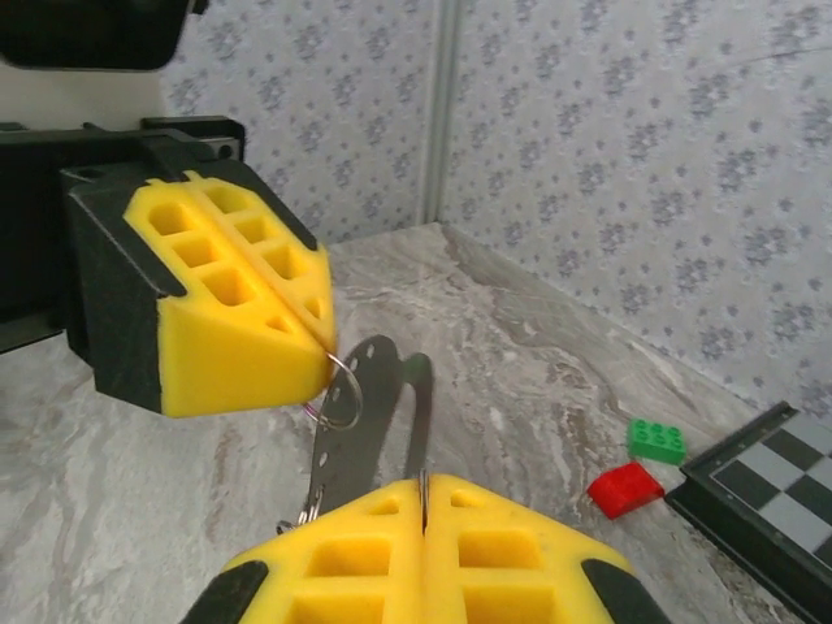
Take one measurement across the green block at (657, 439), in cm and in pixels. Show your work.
True size ≈ 3.4 cm
Endpoints: (653, 459), (660, 425)
Size in the image = √((660 - 653)² + (459 - 425)²) = 35 px
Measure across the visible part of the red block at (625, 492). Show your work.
True size ≈ 3.5 cm
Endpoints: (615, 468), (633, 508)
Size in the image = √((633 - 615)² + (508 - 468)²) = 44 px
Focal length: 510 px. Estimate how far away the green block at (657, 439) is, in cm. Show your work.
Distance from the camera = focal length × true size / size in the image = 510 × 3.4 / 35 = 49.5 cm
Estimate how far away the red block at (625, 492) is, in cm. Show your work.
Distance from the camera = focal length × true size / size in the image = 510 × 3.5 / 44 = 40.6 cm
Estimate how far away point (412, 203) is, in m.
0.963
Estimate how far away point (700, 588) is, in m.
0.383
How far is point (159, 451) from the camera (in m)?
0.453
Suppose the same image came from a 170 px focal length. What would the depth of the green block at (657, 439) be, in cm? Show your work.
Distance from the camera = focal length × true size / size in the image = 170 × 3.4 / 35 = 16.5 cm
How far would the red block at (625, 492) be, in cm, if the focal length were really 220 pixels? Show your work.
Distance from the camera = focal length × true size / size in the image = 220 × 3.5 / 44 = 17.5 cm
